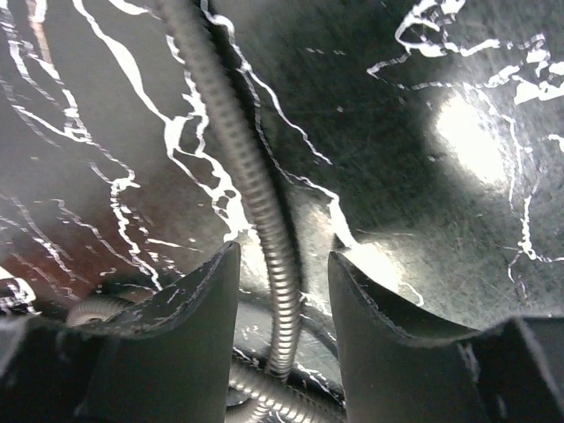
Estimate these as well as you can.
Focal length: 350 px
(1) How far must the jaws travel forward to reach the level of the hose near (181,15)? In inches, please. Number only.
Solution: 2.0
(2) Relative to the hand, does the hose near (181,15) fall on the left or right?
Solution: left
